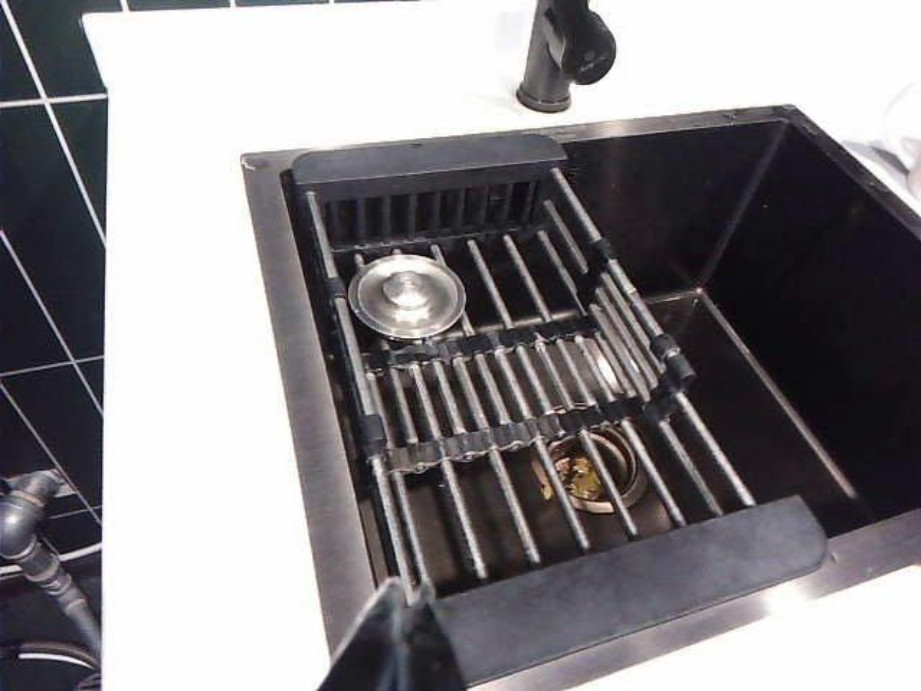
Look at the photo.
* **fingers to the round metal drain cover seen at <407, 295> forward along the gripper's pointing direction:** 37.1cm
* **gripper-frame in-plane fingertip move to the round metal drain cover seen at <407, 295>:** left by 4.2cm, down by 11.9cm
